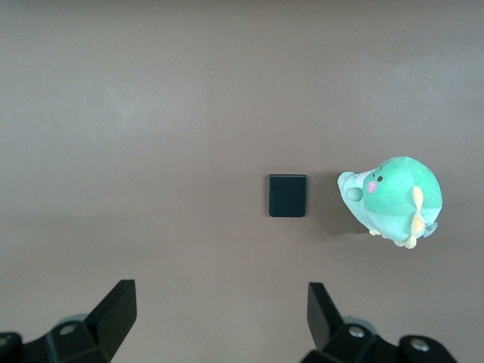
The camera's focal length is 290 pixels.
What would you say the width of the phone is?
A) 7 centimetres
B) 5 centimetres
A
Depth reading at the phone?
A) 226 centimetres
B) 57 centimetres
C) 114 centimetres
B
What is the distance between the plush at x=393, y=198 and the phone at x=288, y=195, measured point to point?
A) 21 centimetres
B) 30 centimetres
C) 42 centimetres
A
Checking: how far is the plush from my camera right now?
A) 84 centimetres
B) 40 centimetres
B
